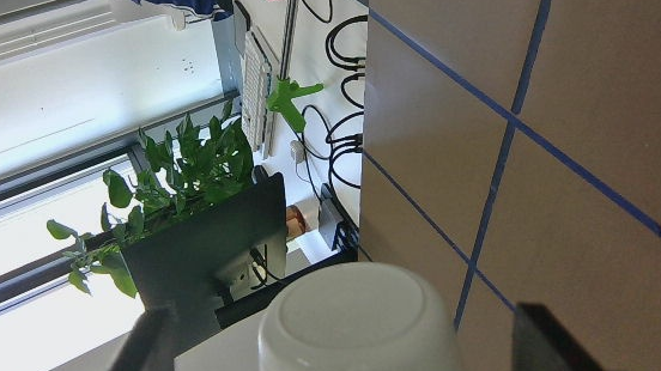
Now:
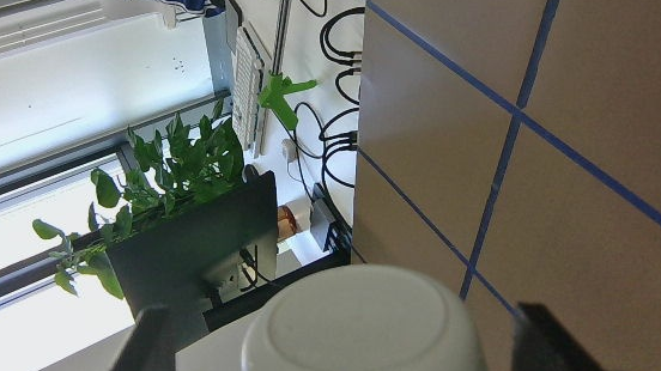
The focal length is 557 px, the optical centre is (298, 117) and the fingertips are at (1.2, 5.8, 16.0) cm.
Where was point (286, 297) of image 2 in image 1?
[293, 289]
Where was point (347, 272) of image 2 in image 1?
[345, 268]
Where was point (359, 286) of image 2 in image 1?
[355, 280]
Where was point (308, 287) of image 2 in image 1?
[311, 282]
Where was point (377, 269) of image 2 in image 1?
[371, 266]
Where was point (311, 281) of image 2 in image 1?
[314, 277]
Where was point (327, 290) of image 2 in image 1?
[327, 283]
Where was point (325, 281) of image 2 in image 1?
[325, 277]
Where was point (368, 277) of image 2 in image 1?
[362, 272]
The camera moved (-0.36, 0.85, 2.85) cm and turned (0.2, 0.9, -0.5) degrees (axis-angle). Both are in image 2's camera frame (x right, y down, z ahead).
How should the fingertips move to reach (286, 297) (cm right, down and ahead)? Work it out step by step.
In image 1: (293, 289)
Lens distortion: small
Corrected for the turn = (293, 289) rotated by (-0.2, -0.9, 0.5) degrees = (283, 291)
Shift in y = 291 − 297 = -6 px, too small to triangulate
Estimated depth ≈ 14.3 cm
Right of the camera = (x − centre x) × depth ÷ focal length = (286 − 298) × 14.3 ÷ 557 = -0.3 cm
Down from the camera = (y − centre y) × depth ÷ focal length = (297 − 117) × 14.3 ÷ 557 = 4.6 cm
From the fingertips = (right, down, depth) − fingertips = (-0.3, 4.6, 14.3) − (1.2, 5.8, 16.0) = (-1.5, -1.2, -1.7) cm
If I closed now, would that point be between the fingertips? maybe
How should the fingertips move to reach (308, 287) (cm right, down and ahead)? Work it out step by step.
In image 1: (311, 282)
Lens distortion: small
Corrected for the turn = (311, 282) rotated by (-0.2, -0.9, 0.5) degrees = (301, 284)
Shift in x = 301 − 308 = -7 px, too small to triangulate
Estimated depth ≈ 14.5 cm
Right of the camera = (x − centre x) × depth ÷ focal length = (308 − 298) × 14.5 ÷ 557 = 0.3 cm
Down from the camera = (y − centre y) × depth ÷ focal length = (287 − 117) × 14.5 ÷ 557 = 4.4 cm
From the fingertips = (right, down, depth) − fingertips = (0.3, 4.4, 14.5) − (1.2, 5.8, 16.0) = (-0.9, -1.4, -1.5) cm
If I closed now, would that point be between the fingertips? maybe
